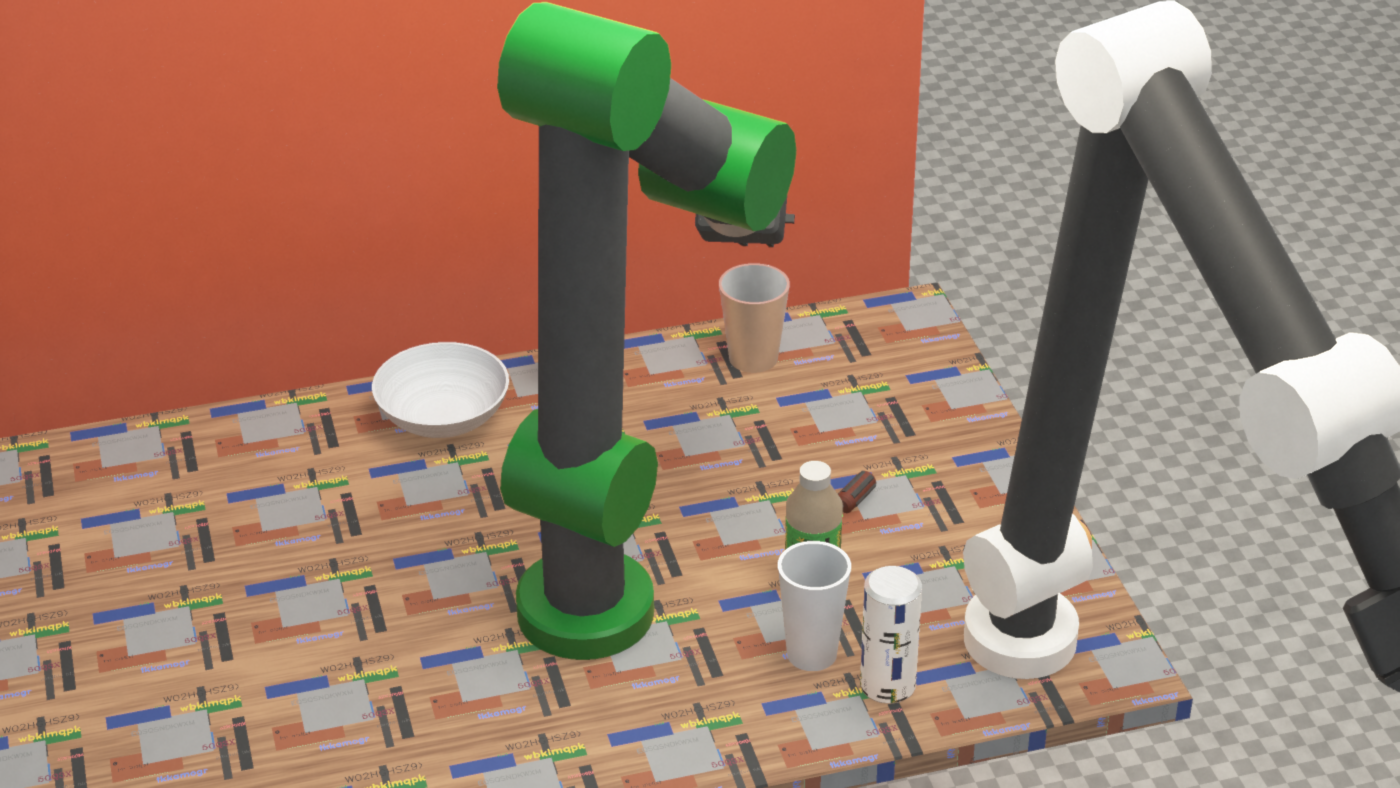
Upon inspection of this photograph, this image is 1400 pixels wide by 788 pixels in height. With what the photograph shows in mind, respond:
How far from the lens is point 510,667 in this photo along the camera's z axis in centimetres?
243.1

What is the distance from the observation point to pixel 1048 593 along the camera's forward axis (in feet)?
7.766

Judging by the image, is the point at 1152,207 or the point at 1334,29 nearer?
the point at 1152,207

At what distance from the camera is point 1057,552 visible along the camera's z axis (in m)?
2.346

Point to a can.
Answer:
[890, 634]

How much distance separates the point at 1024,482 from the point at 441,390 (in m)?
0.759

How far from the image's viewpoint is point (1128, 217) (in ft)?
6.784

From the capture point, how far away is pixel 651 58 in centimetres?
212.9

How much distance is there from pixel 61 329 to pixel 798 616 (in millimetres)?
951

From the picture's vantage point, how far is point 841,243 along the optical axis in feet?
9.924

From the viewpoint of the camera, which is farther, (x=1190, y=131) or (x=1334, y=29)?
(x=1334, y=29)

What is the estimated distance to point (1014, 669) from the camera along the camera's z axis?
7.886ft

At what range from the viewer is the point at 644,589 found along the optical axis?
8.094 feet

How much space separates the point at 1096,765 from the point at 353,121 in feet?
4.553

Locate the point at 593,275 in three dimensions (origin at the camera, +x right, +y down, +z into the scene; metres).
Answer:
(-0.094, -0.104, 2.217)

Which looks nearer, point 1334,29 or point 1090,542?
point 1090,542

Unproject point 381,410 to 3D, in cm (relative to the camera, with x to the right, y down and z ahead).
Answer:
(-34.0, 1.8, 269.2)

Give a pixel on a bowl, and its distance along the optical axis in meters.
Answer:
[440, 388], 2.772 meters

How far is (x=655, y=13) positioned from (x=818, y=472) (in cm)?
61.4
